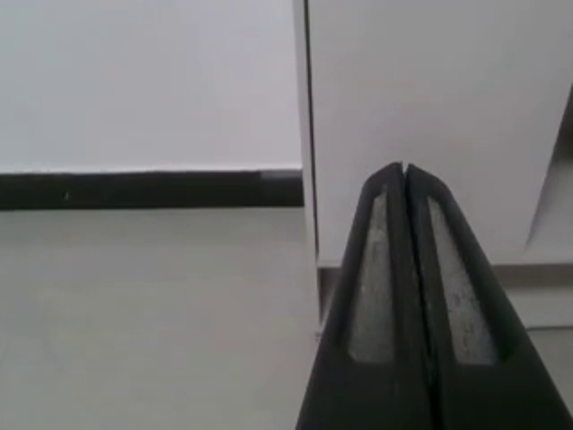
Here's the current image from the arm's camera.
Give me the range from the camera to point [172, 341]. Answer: 67.6 cm
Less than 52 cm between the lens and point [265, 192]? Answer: no
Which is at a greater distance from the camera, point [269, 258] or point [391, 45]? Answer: point [269, 258]
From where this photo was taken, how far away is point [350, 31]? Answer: 41.8 cm
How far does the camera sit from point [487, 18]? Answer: 40.8 cm
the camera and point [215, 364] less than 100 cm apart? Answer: yes
